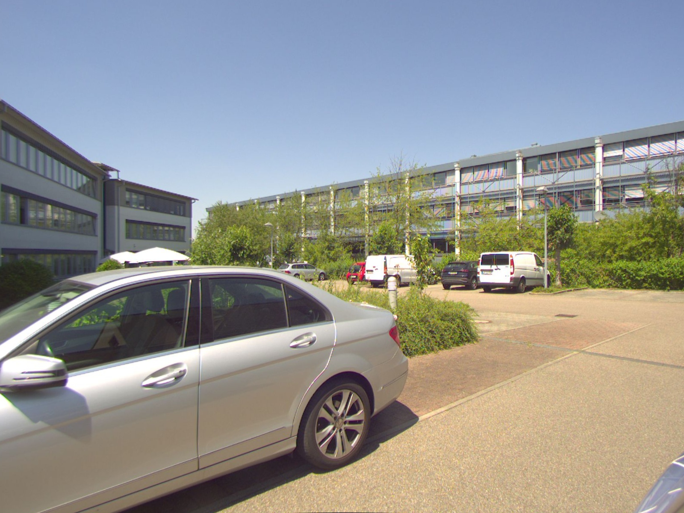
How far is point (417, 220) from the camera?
35.4 m

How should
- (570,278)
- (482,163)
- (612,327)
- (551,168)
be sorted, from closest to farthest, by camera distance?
1. (612,327)
2. (570,278)
3. (551,168)
4. (482,163)

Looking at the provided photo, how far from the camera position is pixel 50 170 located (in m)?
28.8

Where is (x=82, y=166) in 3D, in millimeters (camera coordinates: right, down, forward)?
(-21113, -7046, 34615)

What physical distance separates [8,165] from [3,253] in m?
4.55

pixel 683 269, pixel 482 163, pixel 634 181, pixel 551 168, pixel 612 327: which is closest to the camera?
pixel 612 327

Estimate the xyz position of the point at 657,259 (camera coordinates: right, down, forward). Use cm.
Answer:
(1455, 14, 1946)

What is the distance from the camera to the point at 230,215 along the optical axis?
47784 mm

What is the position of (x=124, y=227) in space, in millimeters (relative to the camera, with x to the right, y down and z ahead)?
(-22588, -2903, 44242)

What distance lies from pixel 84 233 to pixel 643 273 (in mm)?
39033

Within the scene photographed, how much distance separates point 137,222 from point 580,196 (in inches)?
1691

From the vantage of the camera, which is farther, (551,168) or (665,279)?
(551,168)

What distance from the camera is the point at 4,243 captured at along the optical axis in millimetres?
22360

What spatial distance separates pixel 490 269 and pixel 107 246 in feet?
126

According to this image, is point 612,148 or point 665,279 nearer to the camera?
point 665,279

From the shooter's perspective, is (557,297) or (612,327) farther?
(557,297)

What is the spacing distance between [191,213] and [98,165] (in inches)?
676

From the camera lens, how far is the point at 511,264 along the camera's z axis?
62.3 feet

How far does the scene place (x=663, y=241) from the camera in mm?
20132

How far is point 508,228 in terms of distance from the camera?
2598cm

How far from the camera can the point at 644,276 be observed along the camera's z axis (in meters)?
19.6

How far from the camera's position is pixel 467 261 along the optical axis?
72.1 feet

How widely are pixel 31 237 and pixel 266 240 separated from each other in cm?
2123
